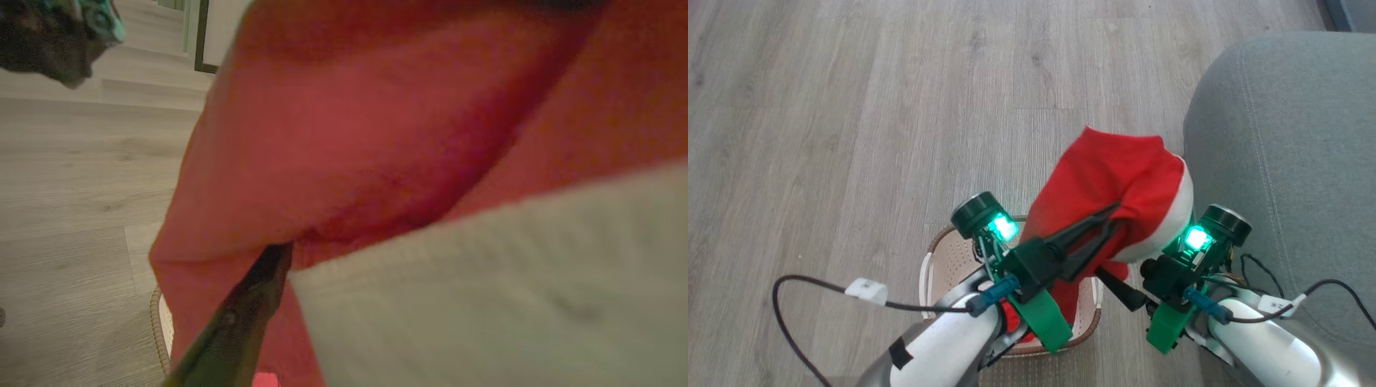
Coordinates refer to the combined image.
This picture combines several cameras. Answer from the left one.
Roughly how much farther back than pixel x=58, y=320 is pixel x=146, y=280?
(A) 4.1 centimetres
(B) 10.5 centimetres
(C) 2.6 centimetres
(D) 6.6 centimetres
B
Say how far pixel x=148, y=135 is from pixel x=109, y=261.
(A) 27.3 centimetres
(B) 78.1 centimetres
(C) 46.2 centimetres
C
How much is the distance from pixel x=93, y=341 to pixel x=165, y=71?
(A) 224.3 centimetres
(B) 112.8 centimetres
B
